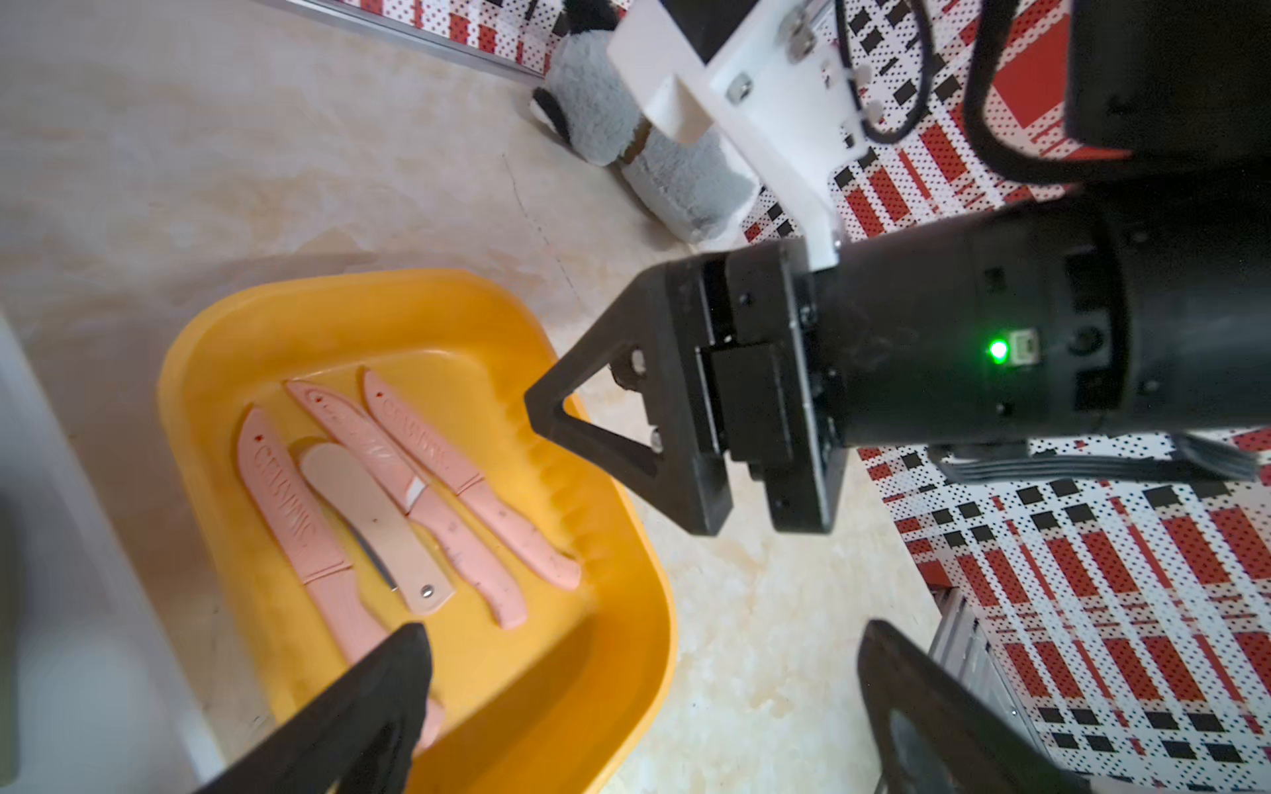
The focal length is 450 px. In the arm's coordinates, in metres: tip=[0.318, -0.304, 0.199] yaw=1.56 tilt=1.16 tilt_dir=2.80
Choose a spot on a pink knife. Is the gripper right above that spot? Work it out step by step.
Pink knife: pixel (394, 415)
Where the gripper would land: (420, 679)
Error right in the image ≈ -0.045 m
Error up in the image ≈ 0.123 m
Image right, in the arm's axes = (cos(yaw), sin(yaw)) = (cos(1.56), sin(1.56)) = (0.011, 1.000)
Image up, in the arm's axes = (-sin(yaw), cos(yaw)) = (-1.000, 0.011)
Move = error right × image right + error up × image up = -0.045 × (0.011, 1.000) + 0.123 × (-1.000, 0.011) = (-0.123, -0.044) m
Target = tip + move = (0.318, -0.304) + (-0.123, -0.044) = (0.195, -0.348) m
Distance to move = √((-0.123)² + (-0.044)²) = 0.131 m
Lined up (within 0.02 m)? 0.131 ≥ 0.02, so no
